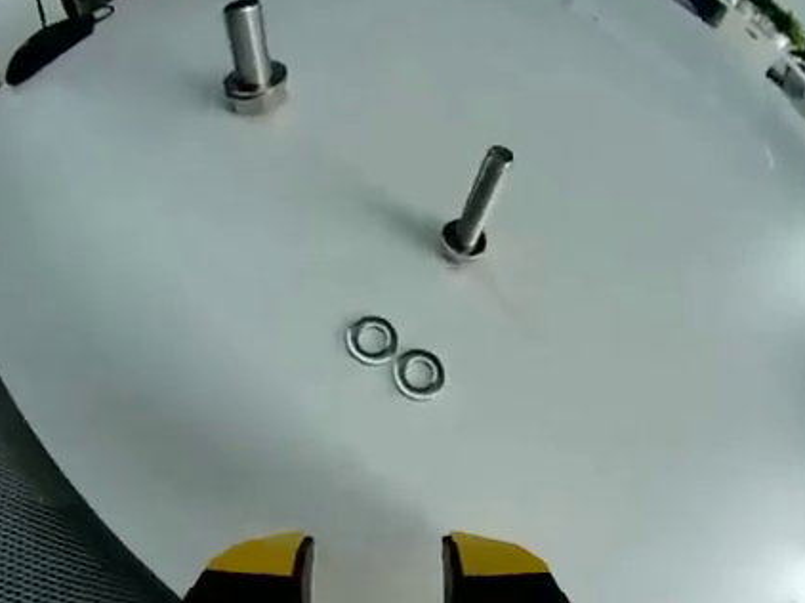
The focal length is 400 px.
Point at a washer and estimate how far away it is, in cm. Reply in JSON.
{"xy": [374, 357], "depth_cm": 15.4}
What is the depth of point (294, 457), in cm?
14.5
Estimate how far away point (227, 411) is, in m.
0.15
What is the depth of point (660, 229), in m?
0.18
